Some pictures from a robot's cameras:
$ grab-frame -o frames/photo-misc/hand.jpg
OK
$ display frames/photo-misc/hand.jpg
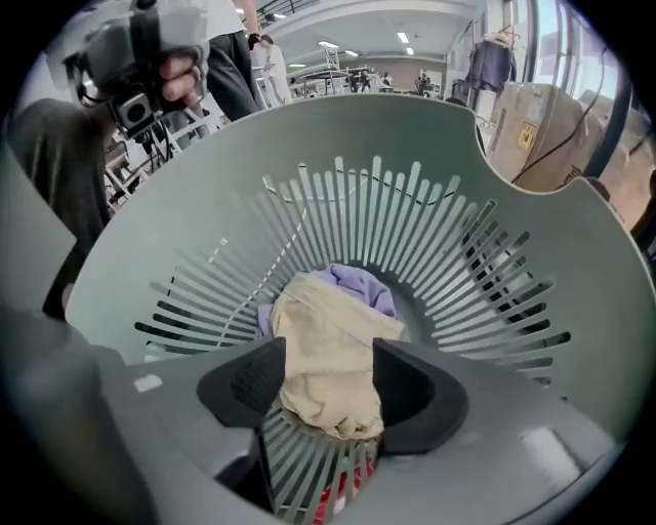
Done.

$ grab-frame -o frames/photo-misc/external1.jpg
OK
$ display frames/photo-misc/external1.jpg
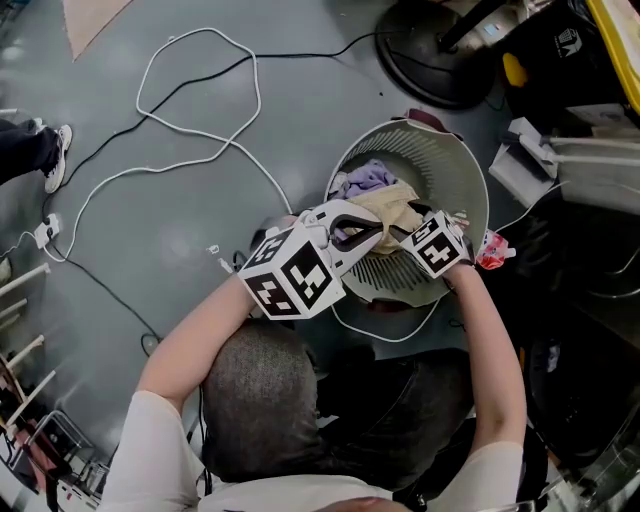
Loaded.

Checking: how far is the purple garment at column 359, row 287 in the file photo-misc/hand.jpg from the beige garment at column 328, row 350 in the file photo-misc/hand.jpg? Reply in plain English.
10.1 centimeters or so.
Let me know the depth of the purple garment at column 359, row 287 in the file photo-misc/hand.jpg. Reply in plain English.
Its depth is about 22.9 centimeters.
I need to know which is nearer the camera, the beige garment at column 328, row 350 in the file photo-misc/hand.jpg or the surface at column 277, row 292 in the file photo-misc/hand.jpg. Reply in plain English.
I'd say the beige garment at column 328, row 350 in the file photo-misc/hand.jpg.
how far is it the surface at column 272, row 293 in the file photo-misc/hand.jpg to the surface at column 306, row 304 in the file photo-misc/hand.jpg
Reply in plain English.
Best guess: 8.9 centimeters.
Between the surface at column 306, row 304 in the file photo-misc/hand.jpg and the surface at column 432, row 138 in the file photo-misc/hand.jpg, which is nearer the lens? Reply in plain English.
The surface at column 432, row 138 in the file photo-misc/hand.jpg.
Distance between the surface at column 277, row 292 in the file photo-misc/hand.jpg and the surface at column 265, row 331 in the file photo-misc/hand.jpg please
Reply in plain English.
My estimate is 7.5 centimeters.
